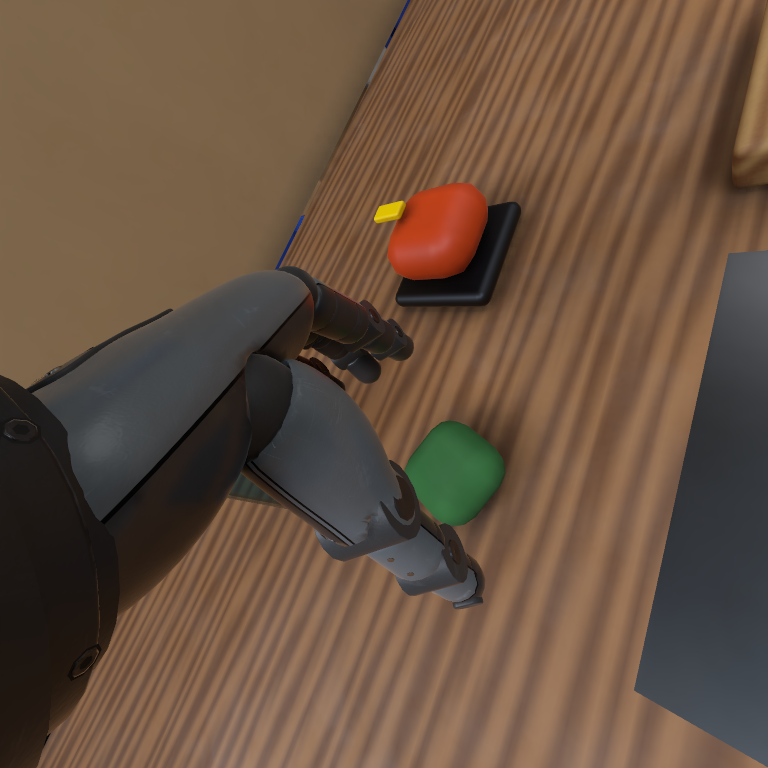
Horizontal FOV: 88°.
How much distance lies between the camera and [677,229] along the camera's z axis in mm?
235

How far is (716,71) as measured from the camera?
26.2cm

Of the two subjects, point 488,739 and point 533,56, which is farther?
point 533,56

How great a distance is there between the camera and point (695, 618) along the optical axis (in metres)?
0.165

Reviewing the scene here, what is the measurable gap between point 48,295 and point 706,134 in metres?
0.549

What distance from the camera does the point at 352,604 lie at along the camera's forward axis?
0.266 metres

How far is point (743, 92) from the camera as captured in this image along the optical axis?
0.245 m

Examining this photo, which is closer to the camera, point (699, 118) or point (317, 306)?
point (317, 306)

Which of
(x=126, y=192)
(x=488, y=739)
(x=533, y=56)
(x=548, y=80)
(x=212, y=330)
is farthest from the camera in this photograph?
(x=126, y=192)

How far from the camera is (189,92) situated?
44.9 centimetres

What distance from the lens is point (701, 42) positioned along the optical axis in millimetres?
278

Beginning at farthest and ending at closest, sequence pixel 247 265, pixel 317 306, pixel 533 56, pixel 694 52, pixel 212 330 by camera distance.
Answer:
pixel 247 265 > pixel 533 56 > pixel 694 52 > pixel 317 306 > pixel 212 330

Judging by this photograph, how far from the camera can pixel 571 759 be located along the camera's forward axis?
0.561 feet

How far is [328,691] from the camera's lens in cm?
25.1

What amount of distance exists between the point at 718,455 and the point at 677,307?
0.273 feet

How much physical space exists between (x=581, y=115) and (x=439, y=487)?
317 millimetres

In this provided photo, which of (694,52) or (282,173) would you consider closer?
(694,52)

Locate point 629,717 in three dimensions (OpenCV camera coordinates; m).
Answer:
(0.102, 0.139, 0.165)

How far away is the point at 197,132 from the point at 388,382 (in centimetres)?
38.7

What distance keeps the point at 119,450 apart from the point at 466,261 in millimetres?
268

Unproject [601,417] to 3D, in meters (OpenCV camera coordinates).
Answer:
(0.120, 0.018, 0.219)

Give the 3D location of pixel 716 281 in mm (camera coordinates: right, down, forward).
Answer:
(177, -55, 212)

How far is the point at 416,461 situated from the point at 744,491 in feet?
0.503
